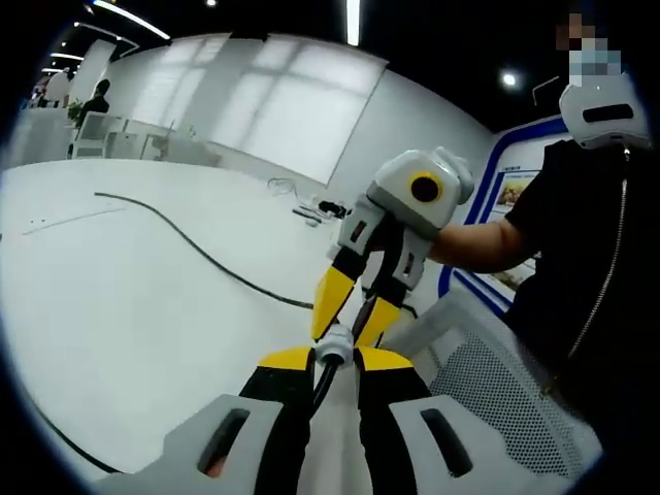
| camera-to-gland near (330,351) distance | 12 centimetres. |
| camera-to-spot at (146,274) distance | 22 centimetres. |
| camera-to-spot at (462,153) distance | 200 centimetres. |
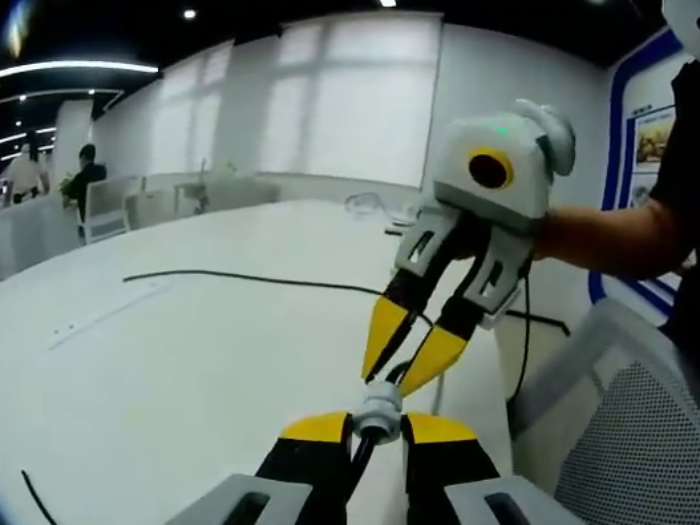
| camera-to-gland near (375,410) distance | 11 centimetres. |
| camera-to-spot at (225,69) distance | 254 centimetres. |
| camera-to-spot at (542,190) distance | 13 centimetres. |
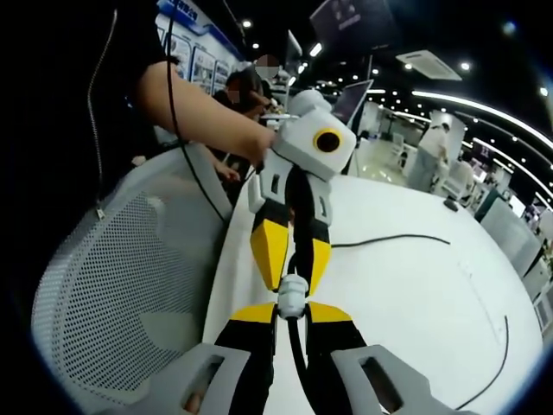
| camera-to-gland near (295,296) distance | 11 centimetres. |
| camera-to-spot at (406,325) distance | 19 centimetres. |
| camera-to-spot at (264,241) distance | 12 centimetres. |
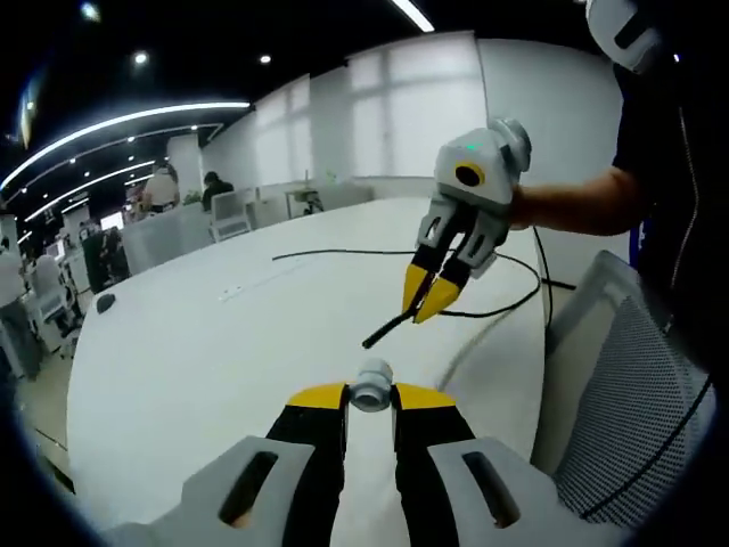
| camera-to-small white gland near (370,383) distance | 12 centimetres. |
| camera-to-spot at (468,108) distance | 179 centimetres. |
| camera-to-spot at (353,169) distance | 282 centimetres. |
